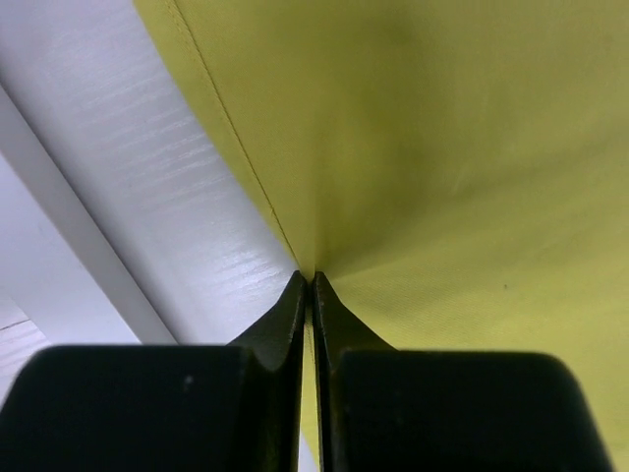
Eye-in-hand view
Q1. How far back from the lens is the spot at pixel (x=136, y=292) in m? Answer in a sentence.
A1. It's about 0.153 m away.

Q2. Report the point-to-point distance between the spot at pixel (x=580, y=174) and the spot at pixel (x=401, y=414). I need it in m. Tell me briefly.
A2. About 0.142 m.

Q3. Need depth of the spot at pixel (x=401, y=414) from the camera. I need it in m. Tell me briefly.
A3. Roughly 0.032 m.

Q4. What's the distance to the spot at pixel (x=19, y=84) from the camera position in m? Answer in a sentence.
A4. It's 0.119 m away.

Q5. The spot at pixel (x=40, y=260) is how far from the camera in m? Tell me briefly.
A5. Roughly 0.128 m.

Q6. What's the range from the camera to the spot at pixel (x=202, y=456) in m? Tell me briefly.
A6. 0.030 m from the camera.

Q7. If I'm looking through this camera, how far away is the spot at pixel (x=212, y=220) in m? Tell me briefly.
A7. Looks like 0.142 m.

